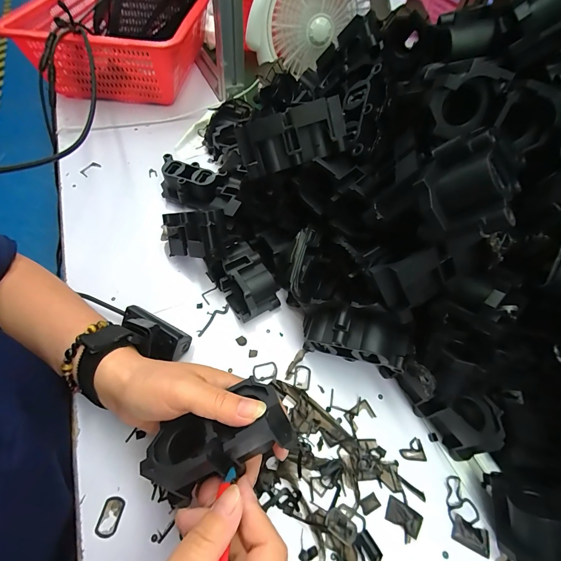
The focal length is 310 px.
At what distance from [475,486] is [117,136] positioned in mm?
685

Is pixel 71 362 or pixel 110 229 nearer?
pixel 71 362

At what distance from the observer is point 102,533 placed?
24.2 cm

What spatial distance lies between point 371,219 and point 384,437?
200 mm

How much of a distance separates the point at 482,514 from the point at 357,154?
0.326 metres

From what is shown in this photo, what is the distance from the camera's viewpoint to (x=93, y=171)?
1.558 feet

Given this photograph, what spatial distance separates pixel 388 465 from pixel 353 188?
9.73 inches

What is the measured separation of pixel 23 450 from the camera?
0.660ft

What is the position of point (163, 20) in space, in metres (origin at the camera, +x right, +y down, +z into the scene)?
(-0.297, -0.663, 0.757)

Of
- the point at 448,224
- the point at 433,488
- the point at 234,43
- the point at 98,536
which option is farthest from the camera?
the point at 234,43

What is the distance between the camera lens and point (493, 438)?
0.256 metres

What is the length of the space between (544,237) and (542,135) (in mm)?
75

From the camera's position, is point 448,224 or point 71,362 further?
point 71,362

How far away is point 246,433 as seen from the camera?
205 millimetres

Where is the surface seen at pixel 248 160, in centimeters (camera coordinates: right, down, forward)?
(-3.1, -11.8, 29.8)

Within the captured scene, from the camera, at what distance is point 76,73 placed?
552mm

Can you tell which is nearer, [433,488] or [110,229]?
[433,488]

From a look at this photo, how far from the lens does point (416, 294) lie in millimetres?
242

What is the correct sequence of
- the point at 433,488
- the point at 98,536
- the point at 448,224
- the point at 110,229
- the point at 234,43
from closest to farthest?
the point at 448,224 < the point at 98,536 < the point at 433,488 < the point at 110,229 < the point at 234,43

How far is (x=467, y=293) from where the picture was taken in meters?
0.248

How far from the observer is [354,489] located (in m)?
0.269

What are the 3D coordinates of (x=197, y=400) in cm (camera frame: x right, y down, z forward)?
(-5.6, 8.0, 21.0)

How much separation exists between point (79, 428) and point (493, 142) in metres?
0.394
